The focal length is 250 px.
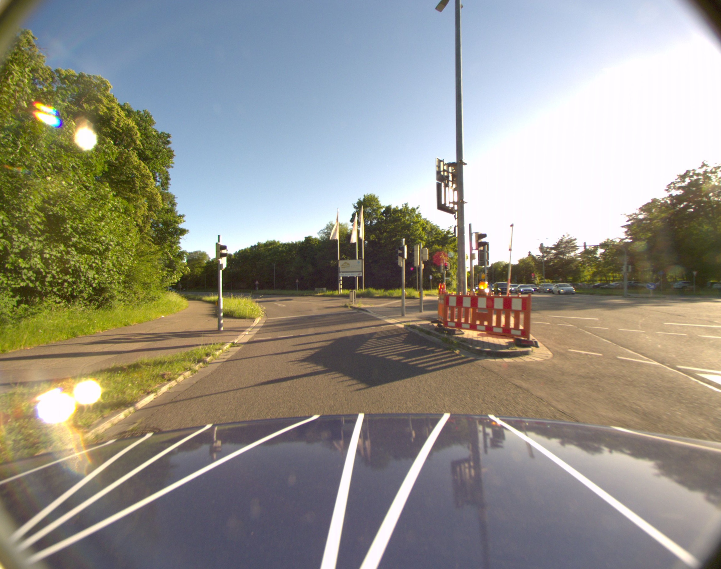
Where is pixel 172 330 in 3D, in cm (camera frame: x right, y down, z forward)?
(-737, 168, 986)

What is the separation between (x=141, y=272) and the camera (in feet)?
47.9

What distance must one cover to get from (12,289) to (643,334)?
1970 cm

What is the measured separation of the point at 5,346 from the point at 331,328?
8371 millimetres

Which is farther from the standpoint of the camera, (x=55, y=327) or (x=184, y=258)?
(x=184, y=258)

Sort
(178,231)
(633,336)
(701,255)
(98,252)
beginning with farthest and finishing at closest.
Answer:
(701,255), (178,231), (98,252), (633,336)

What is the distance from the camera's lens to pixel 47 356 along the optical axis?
6.14 metres

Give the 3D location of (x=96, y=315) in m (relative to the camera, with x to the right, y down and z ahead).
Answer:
(-11.64, 1.22, 11.09)

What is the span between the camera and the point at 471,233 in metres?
8.64

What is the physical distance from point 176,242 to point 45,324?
68.9 feet

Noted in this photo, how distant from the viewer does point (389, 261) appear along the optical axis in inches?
1919

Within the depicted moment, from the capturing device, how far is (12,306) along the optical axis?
29.5 ft

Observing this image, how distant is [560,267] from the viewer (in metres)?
67.5

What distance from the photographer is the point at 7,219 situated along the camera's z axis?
6985 millimetres

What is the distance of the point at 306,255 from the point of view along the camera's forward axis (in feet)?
256

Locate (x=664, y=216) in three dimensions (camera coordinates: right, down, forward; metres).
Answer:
(45.26, -10.60, 37.85)

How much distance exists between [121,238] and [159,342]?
6.82 metres

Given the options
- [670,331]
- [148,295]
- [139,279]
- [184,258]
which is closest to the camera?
[670,331]

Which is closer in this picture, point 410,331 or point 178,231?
point 410,331

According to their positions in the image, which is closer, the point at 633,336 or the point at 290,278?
the point at 633,336

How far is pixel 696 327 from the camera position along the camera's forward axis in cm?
843

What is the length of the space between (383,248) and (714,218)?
155ft

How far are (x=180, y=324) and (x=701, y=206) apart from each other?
61805mm
